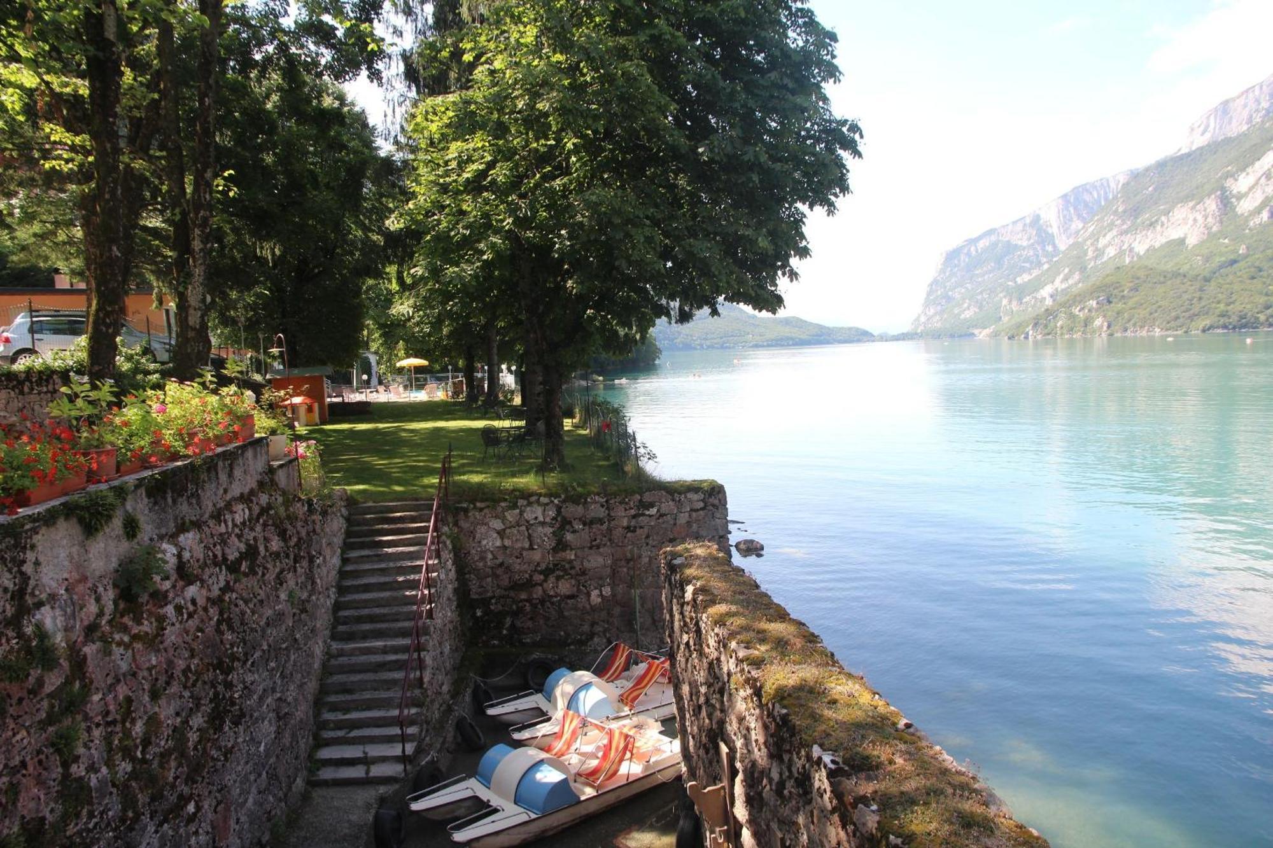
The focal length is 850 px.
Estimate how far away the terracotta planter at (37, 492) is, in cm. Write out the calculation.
Opposite edges: (14, 500), (60, 487)
True size ≈ 34.1 cm
Size in the image = sqrt((60 - 14)^2 + (500 - 487)^2) = 48 px
Distance = focal length * true size / size in the image = 850 * 34.1 / 48 = 603.9 cm
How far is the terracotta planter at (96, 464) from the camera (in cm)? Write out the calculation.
Opposite edges: (80, 455), (117, 455)
True size ≈ 29.9 cm
Size in the image = 117 - 80 = 37 px
Distance = focal length * true size / size in the image = 850 * 29.9 / 37 = 686.9 cm
